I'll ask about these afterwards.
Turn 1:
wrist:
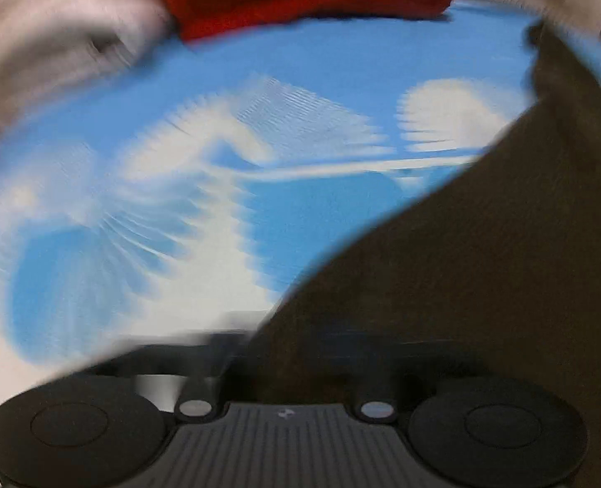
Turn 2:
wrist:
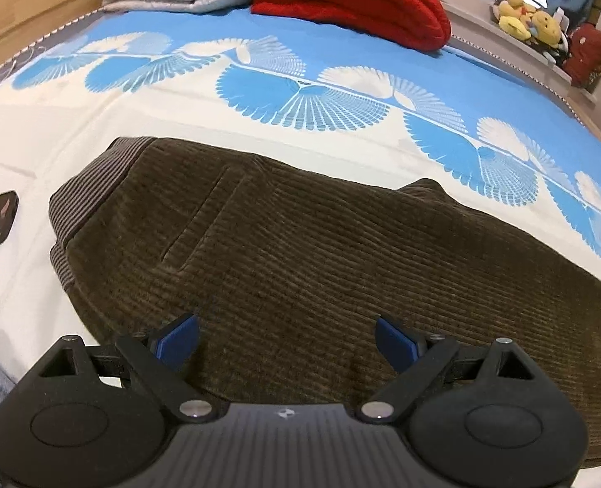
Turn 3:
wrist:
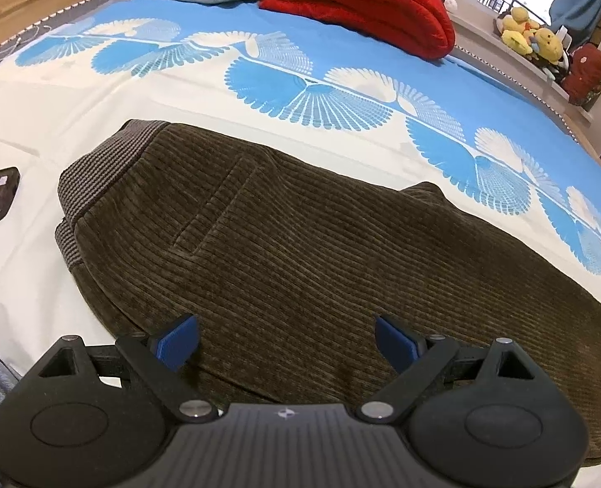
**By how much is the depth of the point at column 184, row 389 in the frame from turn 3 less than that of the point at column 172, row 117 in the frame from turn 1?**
25.4 cm

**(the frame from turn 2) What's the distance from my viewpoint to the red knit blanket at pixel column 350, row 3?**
63.1 cm

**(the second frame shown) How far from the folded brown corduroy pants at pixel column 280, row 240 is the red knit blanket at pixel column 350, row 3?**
76.6 cm

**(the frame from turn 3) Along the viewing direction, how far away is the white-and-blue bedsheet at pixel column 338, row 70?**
50.6 cm

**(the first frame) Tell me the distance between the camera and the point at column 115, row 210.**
24.4 cm

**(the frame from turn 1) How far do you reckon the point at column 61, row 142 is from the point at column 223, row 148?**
31.8 cm

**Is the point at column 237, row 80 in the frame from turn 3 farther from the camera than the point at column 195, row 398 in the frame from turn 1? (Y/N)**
Y

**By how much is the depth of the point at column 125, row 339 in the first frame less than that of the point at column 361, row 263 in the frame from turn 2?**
7.5 cm

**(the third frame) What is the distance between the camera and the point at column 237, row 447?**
4.8 cm

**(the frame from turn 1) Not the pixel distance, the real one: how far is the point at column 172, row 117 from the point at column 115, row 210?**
14.3 cm

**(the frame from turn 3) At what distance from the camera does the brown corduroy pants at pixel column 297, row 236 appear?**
25.5 cm

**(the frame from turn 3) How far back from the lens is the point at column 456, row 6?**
89.4 cm

